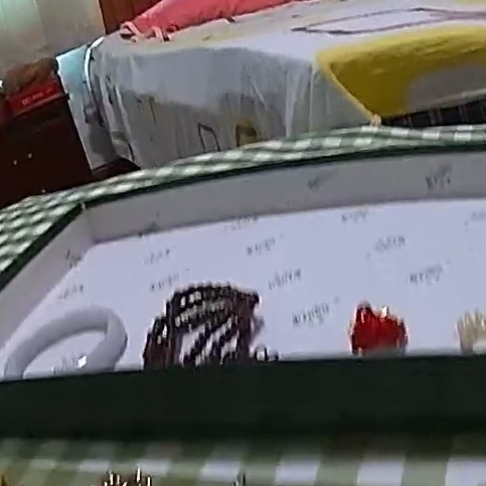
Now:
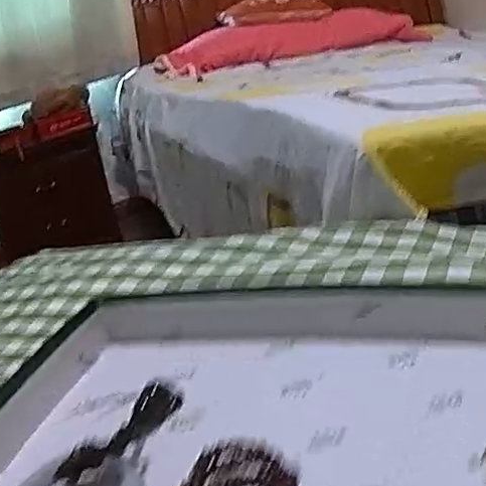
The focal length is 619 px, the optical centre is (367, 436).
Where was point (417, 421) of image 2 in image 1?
[364, 256]
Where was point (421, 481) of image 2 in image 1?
[366, 295]
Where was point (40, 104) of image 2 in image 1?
[11, 80]
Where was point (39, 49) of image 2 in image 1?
[6, 28]
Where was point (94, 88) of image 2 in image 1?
[63, 60]
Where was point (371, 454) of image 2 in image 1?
[324, 283]
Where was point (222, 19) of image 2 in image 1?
out of view
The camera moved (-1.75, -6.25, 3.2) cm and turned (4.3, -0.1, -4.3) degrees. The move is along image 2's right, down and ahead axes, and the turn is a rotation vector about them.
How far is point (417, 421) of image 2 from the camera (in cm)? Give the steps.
In image 1: (364, 256)
Lens distortion: too large to triangulate
Depth ≈ 28.5 cm
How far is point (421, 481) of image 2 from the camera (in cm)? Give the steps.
In image 1: (366, 295)
Lens distortion: small
Without the rotation = (366, 295) rotated by (-4.3, 0.1, 4.3) degrees = (376, 343)
Disparity in y = 343 − 481 = -138 px
Pixels from centre = 343 − 436 = -93 px
Depth = (focal length × move down − pixels from centre × move ahead) / disparity = (619 × (-6.25) − (-93) × 3.2) / (-138) = (-3868.75 − (-297.6)) / (-138) = -3571.15 / (-138) = 25.9 cm
